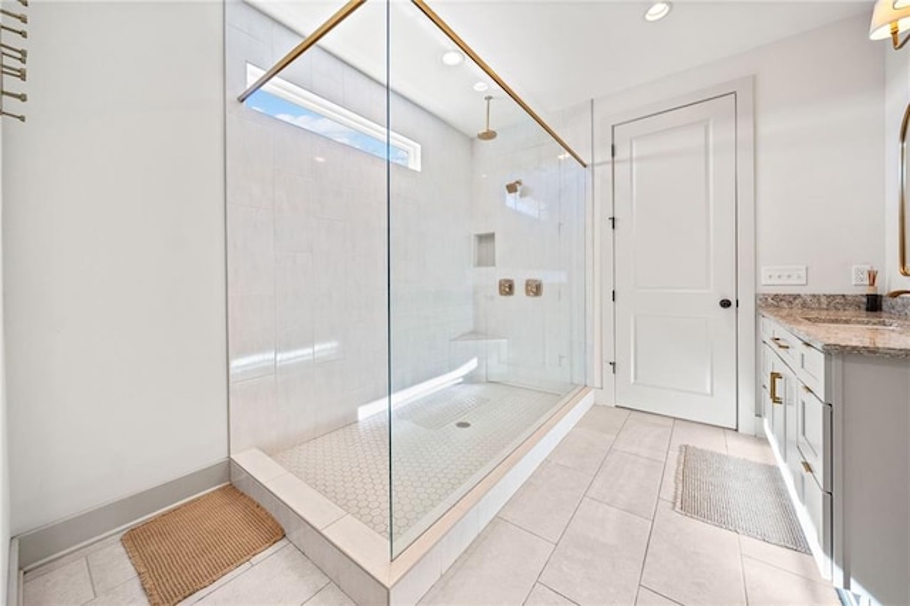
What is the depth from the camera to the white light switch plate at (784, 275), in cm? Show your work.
Opposite edges: (761, 275), (807, 275)
Real size across the view ≈ 30.4 cm
Apparent size = 807 − 761 = 46 px
Focal length ≈ 350 px
Distance from the camera = focal length × real size ÷ apparent size = 350 × 30.4 ÷ 46 = 231.3 cm
